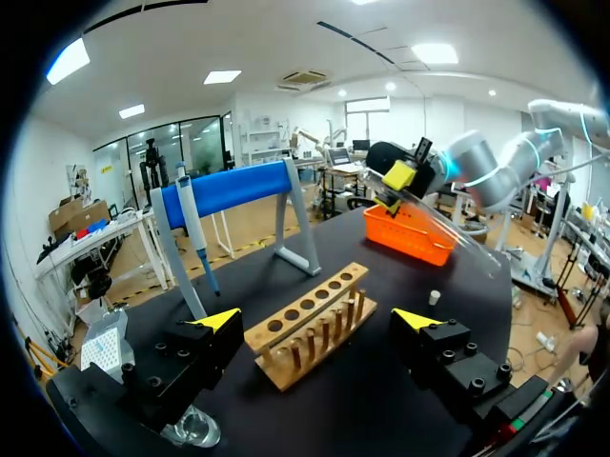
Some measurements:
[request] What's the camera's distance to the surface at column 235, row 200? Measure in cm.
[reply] 34.7 cm
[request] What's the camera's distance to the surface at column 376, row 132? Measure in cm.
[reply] 523.1 cm
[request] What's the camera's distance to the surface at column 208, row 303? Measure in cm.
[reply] 40.0 cm
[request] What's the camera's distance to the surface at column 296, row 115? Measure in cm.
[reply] 478.7 cm
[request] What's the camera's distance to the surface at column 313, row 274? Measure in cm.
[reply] 48.5 cm
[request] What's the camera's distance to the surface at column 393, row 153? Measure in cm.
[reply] 28.2 cm
